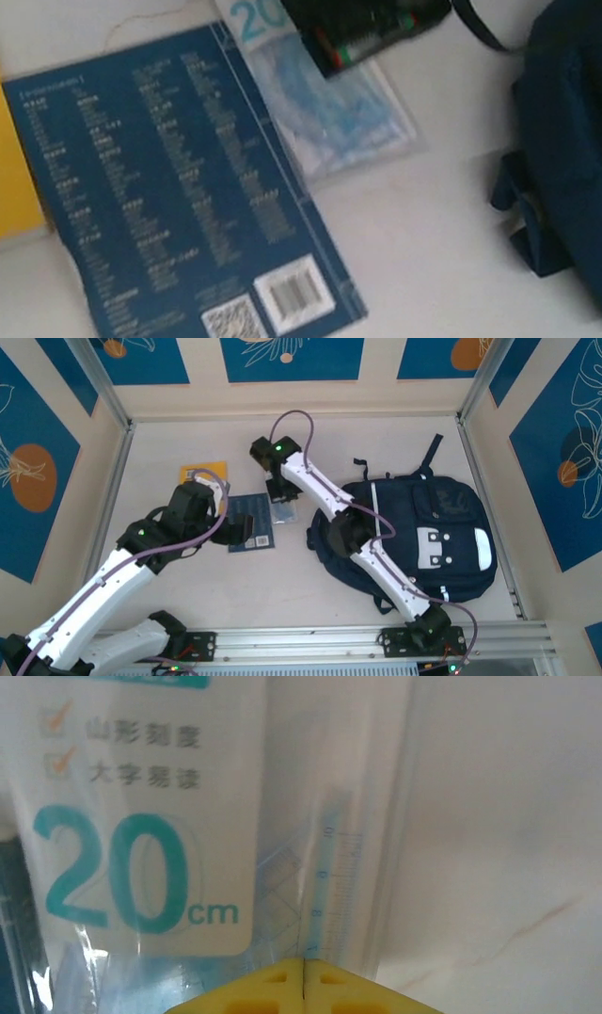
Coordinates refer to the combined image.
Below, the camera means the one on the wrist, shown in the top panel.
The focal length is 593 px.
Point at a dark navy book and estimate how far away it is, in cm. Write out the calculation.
Pixel: (180, 212)
Endpoints: (69, 254), (291, 165)
Apparent size = sqrt((291 - 69)^2 + (254 - 165)^2) = 239 px
Actual size: about 12.5 cm
Distance from the camera = focal length * actual size / apparent size = 593 * 12.5 / 239 = 31.0 cm
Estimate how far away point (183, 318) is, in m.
0.290
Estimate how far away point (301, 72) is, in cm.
34.3
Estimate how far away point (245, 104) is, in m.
0.330
